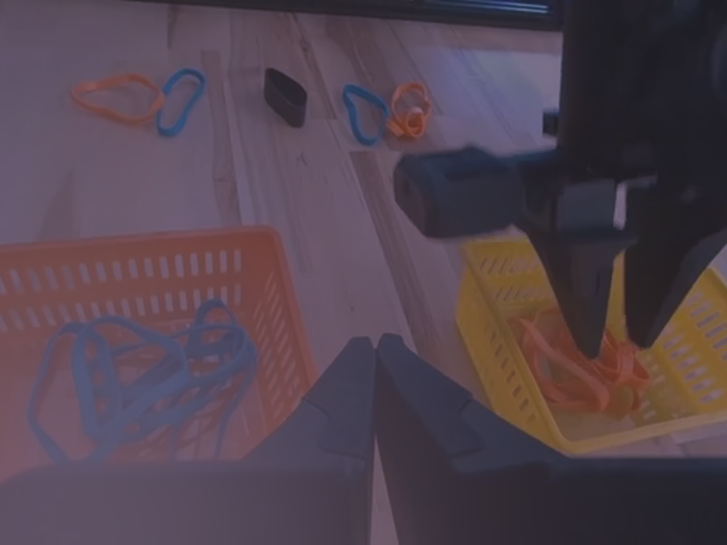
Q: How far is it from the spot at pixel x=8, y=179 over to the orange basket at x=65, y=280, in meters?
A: 0.126
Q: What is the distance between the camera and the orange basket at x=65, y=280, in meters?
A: 0.214
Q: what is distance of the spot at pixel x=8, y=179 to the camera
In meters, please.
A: 0.286
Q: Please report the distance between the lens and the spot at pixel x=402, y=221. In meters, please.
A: 0.340
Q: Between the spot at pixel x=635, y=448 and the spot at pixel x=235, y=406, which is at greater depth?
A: spot at pixel x=635, y=448
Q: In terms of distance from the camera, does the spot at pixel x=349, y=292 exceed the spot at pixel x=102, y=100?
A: No.
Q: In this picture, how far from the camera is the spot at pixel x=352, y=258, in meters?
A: 0.310
